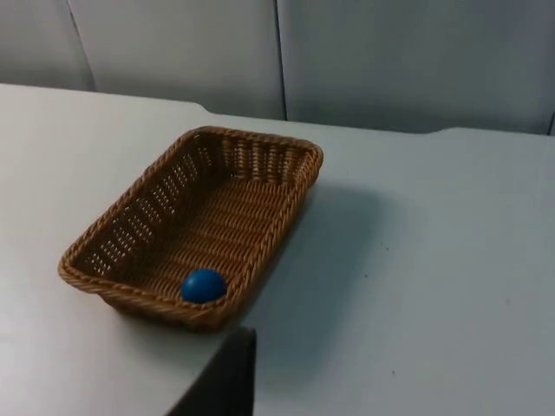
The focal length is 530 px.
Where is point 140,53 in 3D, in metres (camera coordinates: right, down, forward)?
(-0.223, -0.278, 0.871)

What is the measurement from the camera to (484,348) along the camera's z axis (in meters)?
0.455

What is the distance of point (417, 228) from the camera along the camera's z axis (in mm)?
581

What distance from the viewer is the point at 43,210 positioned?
645 millimetres

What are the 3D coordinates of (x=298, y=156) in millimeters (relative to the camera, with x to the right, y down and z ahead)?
(26, -79, 624)

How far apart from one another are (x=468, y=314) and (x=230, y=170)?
33.3 centimetres

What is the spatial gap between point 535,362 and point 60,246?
48.7 cm

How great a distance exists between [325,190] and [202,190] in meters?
0.152

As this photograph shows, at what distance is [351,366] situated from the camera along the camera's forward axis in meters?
0.451

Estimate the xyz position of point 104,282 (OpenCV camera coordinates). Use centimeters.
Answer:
(-15.3, 5.3, 47.0)

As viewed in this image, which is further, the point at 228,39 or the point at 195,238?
the point at 228,39

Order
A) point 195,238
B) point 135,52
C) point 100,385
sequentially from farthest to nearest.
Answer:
point 135,52
point 195,238
point 100,385

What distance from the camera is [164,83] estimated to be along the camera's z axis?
89.3 cm

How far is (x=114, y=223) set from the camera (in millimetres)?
546

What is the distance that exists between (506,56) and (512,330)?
1.277 feet

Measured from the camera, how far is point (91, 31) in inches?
34.48

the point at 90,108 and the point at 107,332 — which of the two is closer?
the point at 107,332

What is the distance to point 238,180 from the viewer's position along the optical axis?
66.0 cm

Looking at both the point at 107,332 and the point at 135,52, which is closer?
the point at 107,332

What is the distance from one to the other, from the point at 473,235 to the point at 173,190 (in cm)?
33.9

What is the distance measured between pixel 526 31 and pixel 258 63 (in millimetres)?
370

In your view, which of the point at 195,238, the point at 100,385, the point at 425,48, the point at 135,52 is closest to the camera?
the point at 100,385

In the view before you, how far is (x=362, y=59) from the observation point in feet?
2.465
